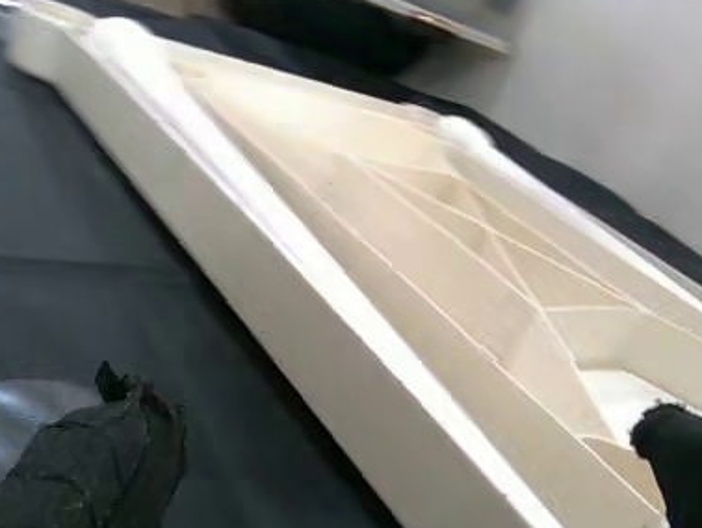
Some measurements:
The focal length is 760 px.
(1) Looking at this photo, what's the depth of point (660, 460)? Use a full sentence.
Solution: The camera sees point (660, 460) at a depth of 9.8 centimetres.
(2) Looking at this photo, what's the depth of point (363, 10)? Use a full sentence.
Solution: The camera sees point (363, 10) at a depth of 81.0 centimetres.
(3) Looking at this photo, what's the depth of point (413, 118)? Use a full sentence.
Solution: The camera sees point (413, 118) at a depth of 54.0 centimetres.
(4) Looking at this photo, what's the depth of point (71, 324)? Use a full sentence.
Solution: The camera sees point (71, 324) at a depth of 22.8 centimetres.
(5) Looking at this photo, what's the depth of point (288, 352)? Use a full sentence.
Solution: The camera sees point (288, 352) at a depth of 23.9 centimetres.
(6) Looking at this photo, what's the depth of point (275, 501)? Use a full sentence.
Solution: The camera sees point (275, 501) at a depth of 19.1 centimetres.
